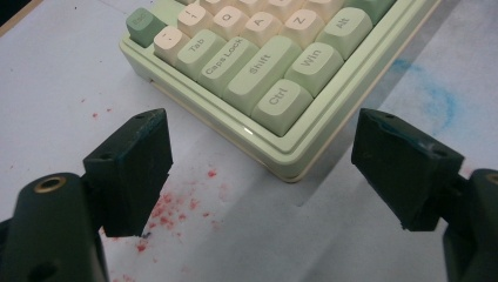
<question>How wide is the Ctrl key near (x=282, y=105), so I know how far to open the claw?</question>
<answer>~0.9 inches</answer>
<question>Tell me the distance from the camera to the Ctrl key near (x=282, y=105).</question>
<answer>~4.1 inches</answer>
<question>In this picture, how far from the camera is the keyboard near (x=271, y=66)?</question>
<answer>~4.5 inches</answer>
